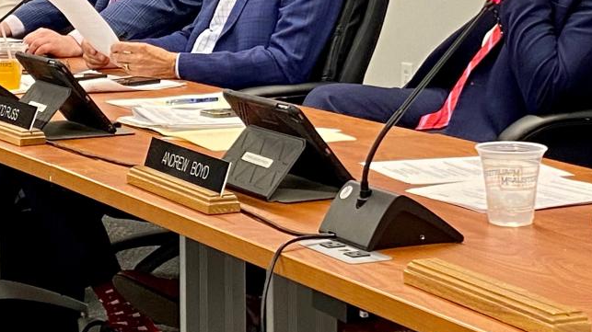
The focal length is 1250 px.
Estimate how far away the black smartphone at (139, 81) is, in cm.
269.9
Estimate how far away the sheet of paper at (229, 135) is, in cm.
197.9
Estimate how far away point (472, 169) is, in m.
1.729
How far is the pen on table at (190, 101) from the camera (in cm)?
234.4
